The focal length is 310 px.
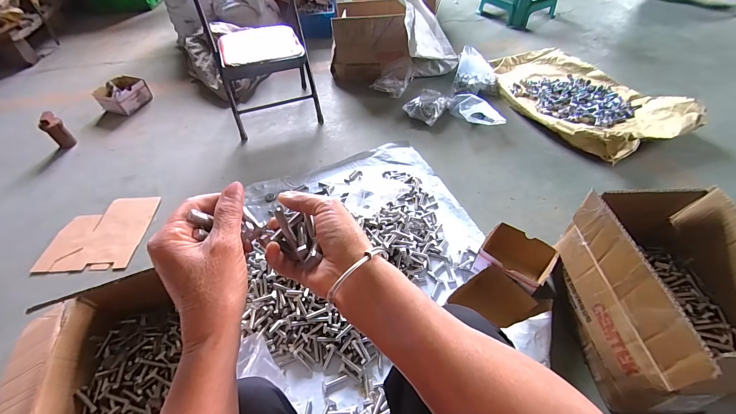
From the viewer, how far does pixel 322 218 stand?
263 mm

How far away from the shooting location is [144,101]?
1378 millimetres

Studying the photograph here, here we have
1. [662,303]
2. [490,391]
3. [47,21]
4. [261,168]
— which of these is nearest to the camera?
[490,391]

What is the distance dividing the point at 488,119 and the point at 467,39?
87.7 cm

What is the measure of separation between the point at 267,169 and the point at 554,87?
1.213m

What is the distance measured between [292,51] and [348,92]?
39.0 cm

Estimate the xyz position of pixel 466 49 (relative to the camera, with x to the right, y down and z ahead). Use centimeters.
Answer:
(38.5, -61.2, 120.2)

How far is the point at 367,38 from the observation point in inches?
50.80

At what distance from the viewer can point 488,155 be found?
3.515 ft

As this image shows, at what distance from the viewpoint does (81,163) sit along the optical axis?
1135 mm

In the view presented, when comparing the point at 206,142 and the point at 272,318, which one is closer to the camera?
the point at 272,318

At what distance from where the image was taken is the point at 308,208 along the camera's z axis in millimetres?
280

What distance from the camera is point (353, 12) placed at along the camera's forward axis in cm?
143.5

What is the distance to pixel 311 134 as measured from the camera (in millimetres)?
1207

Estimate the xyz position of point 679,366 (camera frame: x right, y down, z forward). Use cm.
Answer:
(45.3, 23.1, 44.9)

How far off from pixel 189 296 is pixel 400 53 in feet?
4.368

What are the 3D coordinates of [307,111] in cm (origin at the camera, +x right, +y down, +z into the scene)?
(-25.2, -40.1, 129.4)

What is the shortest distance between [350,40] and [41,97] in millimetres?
1525

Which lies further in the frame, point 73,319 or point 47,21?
point 47,21

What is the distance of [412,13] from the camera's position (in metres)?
1.206

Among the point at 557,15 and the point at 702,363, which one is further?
the point at 557,15

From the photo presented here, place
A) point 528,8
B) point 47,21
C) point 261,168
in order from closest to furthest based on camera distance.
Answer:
1. point 261,168
2. point 528,8
3. point 47,21

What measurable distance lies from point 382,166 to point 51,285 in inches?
39.16
